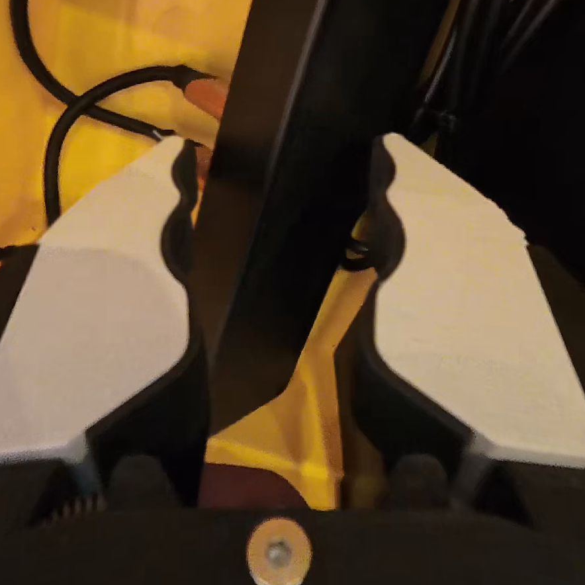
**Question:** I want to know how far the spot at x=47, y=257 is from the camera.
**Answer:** 88 mm

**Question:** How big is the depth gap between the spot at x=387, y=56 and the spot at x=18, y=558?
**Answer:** 56 mm

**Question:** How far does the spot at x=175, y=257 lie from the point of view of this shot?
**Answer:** 97 mm

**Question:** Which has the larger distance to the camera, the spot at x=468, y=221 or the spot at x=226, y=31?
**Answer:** The spot at x=226, y=31

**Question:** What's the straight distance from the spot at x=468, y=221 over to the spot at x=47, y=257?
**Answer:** 73 mm

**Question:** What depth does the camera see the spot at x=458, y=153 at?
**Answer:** 138 mm

